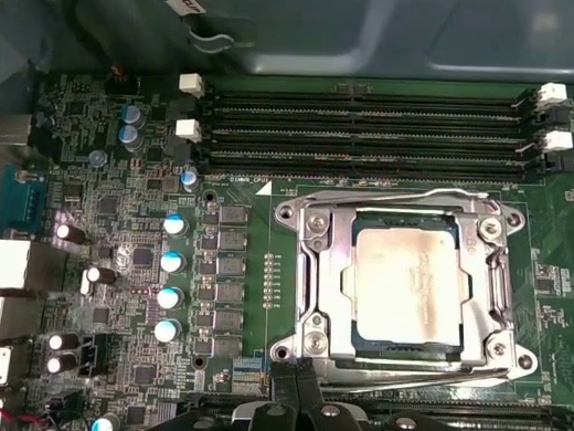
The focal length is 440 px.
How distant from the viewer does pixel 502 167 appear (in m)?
0.185

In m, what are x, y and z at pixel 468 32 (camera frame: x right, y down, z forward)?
(0.069, -0.069, 0.167)

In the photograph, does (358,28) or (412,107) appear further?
(412,107)

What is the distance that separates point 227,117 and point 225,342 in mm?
92

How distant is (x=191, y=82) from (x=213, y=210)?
5.2 centimetres

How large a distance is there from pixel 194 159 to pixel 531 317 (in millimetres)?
147

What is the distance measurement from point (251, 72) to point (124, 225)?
0.287 feet

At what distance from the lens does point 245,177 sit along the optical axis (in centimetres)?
18.5

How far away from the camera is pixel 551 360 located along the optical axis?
174mm

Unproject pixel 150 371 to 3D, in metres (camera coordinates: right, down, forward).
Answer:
(-0.053, 0.060, 0.167)

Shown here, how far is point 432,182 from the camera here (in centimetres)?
18.6

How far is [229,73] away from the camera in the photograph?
196 mm

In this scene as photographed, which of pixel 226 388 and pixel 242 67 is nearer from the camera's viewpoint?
pixel 226 388

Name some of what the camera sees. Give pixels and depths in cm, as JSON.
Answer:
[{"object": "cpu cover", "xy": [319, 273], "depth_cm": 17.3}]

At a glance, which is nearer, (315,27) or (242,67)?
(315,27)

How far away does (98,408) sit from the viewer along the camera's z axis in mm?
164

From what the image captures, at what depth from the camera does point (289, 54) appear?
18.9cm

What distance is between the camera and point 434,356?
0.169 metres
